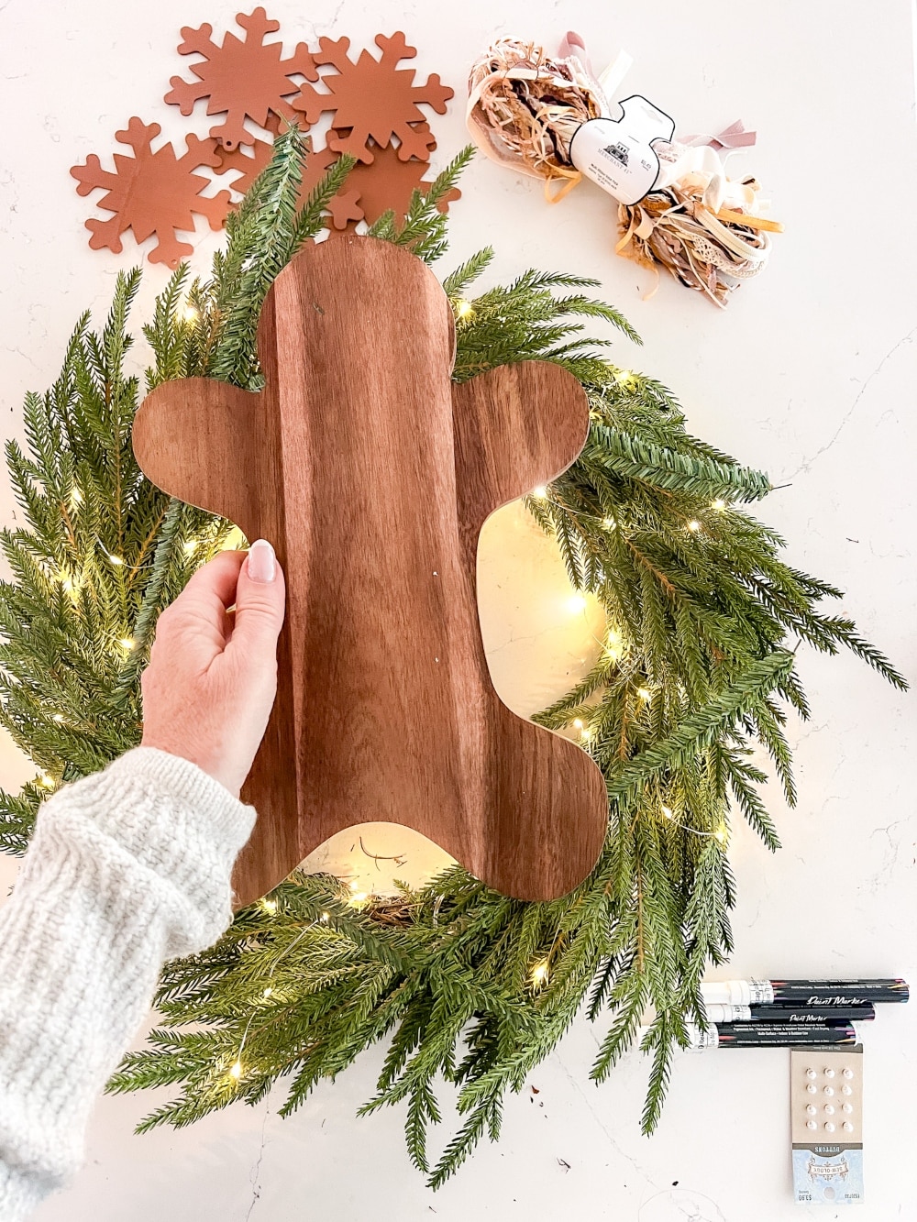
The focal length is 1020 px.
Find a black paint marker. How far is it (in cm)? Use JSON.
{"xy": [791, 1015], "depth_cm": 73.6}
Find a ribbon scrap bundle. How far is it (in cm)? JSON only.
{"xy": [682, 169], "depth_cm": 69.8}
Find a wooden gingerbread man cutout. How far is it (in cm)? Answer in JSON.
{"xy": [383, 568], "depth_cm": 53.9}
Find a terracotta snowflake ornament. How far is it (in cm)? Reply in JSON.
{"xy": [373, 99], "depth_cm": 72.9}
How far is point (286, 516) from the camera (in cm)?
54.1
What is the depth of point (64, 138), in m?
0.74
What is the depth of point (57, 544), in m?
0.62
